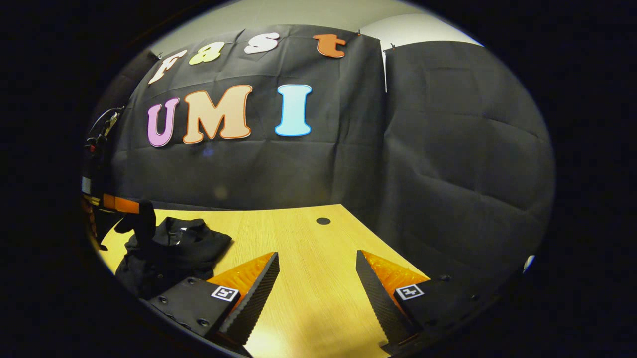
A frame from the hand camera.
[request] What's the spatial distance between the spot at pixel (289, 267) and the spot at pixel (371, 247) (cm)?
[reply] 24.0 cm
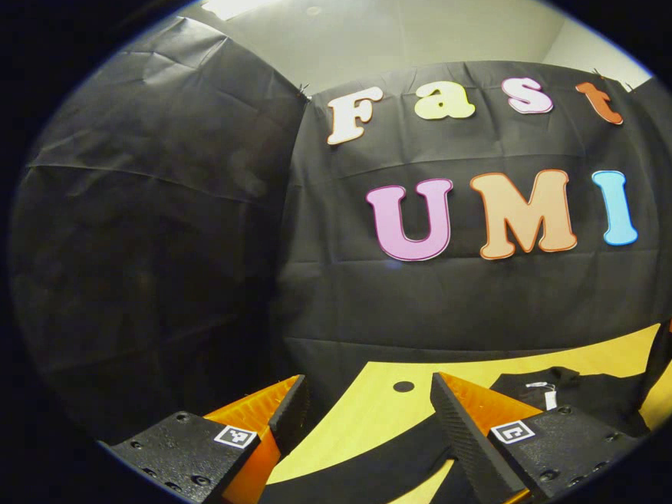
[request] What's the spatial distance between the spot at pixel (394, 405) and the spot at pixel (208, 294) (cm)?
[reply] 53.1 cm
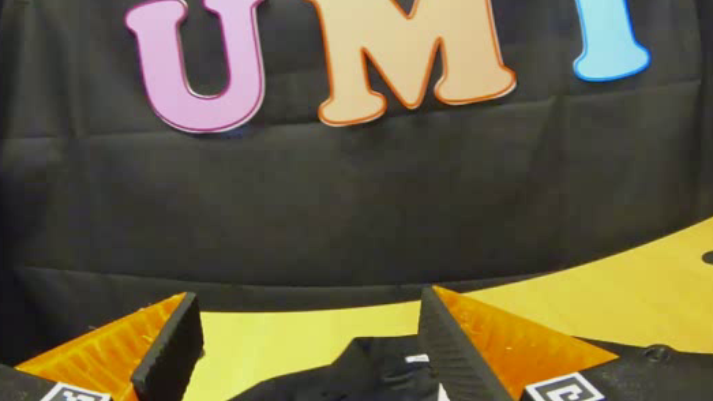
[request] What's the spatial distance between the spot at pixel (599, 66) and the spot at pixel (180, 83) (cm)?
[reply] 74.0 cm
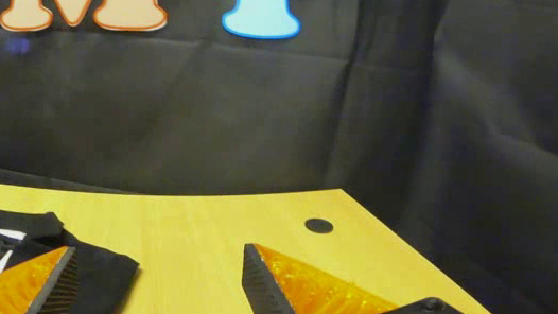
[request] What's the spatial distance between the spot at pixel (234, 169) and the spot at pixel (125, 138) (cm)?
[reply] 25.7 cm
